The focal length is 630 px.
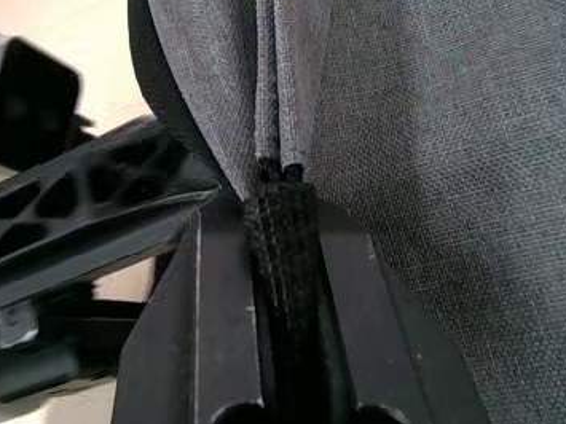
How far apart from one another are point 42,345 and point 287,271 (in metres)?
0.102

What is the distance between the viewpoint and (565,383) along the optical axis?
95mm

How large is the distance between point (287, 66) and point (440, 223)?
0.037 m

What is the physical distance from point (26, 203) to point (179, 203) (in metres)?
0.056

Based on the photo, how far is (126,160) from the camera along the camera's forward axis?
0.483 feet

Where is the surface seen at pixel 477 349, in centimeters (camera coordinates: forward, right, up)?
(10.0, 2.8, -2.0)

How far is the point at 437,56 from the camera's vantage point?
115mm

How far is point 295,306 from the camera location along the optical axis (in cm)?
7.1

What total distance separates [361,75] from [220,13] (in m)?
0.031

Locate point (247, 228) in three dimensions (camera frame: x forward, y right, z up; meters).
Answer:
(0.077, -0.004, -0.002)

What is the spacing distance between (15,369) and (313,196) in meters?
0.115

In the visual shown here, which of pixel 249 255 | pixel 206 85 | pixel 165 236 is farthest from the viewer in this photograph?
pixel 165 236

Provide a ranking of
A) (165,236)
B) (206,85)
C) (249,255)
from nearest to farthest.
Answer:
(249,255) → (206,85) → (165,236)

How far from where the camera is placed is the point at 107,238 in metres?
0.133

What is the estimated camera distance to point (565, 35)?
0.360 feet

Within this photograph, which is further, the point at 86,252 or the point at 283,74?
the point at 86,252

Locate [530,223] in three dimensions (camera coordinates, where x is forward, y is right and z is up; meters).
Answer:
(0.101, 0.037, -0.002)

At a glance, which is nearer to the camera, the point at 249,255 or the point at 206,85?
the point at 249,255

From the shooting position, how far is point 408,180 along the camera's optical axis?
11.0cm

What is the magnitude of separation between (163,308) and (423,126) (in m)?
0.063

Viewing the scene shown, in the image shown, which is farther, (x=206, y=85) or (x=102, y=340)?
(x=102, y=340)

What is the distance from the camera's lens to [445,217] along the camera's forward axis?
0.106 metres

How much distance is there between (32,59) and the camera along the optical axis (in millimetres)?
185
